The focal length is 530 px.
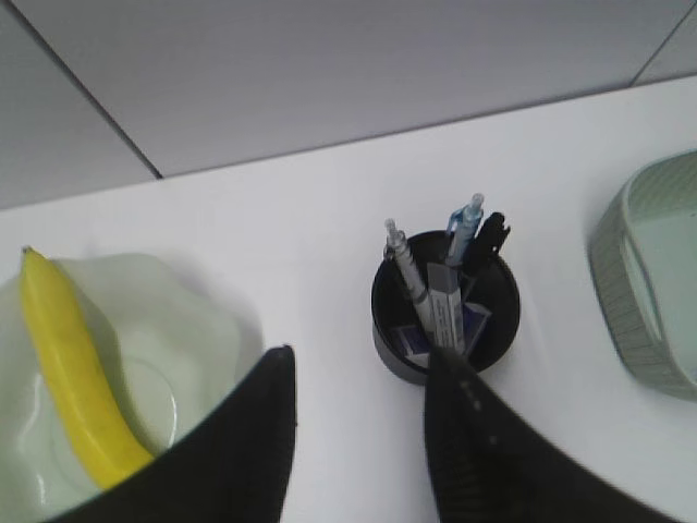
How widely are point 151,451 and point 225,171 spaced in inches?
8.58

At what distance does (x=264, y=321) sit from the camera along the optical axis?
15.99 inches

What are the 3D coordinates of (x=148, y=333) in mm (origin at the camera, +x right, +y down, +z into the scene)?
(-148, 69, 397)

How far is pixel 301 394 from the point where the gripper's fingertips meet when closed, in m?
0.283

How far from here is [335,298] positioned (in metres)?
0.409

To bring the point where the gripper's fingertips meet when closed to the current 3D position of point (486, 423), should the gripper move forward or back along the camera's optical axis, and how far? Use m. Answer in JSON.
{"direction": "back", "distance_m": 0.035}

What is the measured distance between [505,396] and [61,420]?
302mm

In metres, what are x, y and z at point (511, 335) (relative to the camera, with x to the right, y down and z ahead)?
(0.088, 0.051, 0.293)

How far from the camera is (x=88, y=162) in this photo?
39.4 cm

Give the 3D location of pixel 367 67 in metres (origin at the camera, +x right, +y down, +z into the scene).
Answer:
(0.012, -0.114, 0.352)

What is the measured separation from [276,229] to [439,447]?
0.335 m

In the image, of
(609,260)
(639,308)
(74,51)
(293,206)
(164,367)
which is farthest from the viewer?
(293,206)

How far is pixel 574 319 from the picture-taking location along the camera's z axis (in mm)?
397

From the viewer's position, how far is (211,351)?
0.362 m

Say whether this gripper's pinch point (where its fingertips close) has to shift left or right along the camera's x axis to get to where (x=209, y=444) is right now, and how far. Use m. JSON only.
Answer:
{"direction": "left", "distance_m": 0.023}

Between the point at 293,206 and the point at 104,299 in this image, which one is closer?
the point at 104,299

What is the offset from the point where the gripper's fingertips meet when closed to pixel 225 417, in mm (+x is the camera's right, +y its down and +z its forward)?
(-22, -3, -34)

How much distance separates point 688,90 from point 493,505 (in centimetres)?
49.0

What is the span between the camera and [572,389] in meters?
0.383

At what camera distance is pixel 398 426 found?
1.246 feet

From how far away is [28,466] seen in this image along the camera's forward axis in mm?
378

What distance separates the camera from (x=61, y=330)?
1.154 ft

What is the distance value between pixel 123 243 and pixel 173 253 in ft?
0.139

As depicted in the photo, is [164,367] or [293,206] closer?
[164,367]

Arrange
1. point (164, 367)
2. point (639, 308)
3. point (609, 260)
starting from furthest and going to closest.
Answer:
point (164, 367)
point (609, 260)
point (639, 308)

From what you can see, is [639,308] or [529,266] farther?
[529,266]

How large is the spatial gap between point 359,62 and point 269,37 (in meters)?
0.065
